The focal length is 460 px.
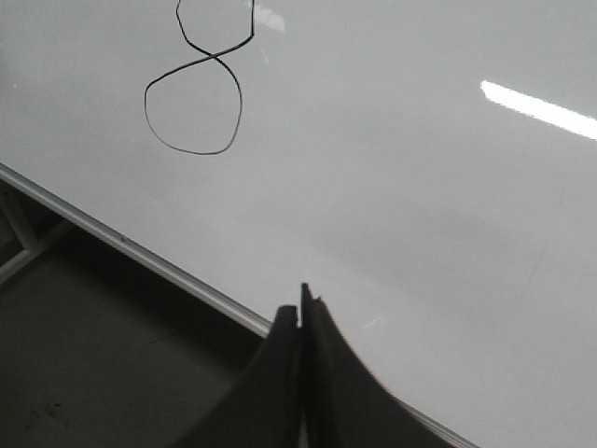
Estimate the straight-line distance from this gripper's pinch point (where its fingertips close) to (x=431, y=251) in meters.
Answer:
0.267

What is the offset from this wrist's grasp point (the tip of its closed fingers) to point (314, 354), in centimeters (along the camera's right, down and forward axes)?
(0.1, -0.5, -2.9)

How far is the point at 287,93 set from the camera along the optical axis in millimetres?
391

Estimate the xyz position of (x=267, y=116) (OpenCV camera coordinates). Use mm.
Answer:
(-25, -85, 403)

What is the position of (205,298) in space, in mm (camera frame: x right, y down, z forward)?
(-91, 86, 464)

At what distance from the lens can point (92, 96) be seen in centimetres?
48.5

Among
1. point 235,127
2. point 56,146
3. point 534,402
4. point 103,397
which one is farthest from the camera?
point 103,397

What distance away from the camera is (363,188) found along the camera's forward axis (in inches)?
14.83

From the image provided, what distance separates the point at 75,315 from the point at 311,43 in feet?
3.517

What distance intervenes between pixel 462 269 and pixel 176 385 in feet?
3.038

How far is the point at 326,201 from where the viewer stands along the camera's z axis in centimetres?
39.3

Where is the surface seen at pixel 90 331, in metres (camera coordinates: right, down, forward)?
(-0.514, 0.298, 1.164)

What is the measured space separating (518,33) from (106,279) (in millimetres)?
1192

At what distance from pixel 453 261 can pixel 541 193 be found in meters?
0.079

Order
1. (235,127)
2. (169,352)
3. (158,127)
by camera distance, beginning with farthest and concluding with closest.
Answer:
1. (169,352)
2. (158,127)
3. (235,127)

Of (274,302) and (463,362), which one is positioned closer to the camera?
(463,362)

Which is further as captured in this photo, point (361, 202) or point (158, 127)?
point (158, 127)

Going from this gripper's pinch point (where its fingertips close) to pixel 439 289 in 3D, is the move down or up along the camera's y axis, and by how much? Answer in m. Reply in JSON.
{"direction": "down", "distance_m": 0.029}

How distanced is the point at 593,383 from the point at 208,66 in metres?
0.399

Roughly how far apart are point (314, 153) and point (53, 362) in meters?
1.019

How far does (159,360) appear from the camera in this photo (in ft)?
3.722

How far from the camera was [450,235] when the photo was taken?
0.354m

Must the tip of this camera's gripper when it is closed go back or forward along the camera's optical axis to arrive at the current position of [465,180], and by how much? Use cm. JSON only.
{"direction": "forward", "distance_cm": 22.6}

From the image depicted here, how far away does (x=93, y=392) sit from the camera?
107.4 cm

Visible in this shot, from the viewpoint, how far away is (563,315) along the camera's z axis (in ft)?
1.088

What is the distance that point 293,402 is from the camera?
2.91 inches
